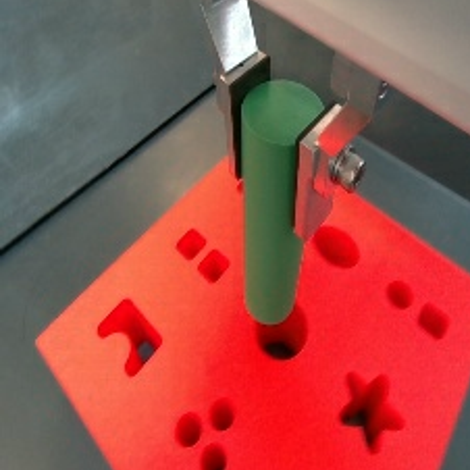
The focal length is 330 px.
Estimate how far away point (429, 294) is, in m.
0.230
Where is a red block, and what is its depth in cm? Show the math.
Pixel: (346, 408)
Opposite edges: (76, 299), (454, 425)
Size in pixels = sqrt((454 - 76)**2 + (425 - 299)**2) = 398 px
True size ~ 25.1 cm
Distance = focal length * true size / size in pixels = 330 * 25.1 / 398 = 20.8 cm
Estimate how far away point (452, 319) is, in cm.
22.0
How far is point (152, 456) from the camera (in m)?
0.179
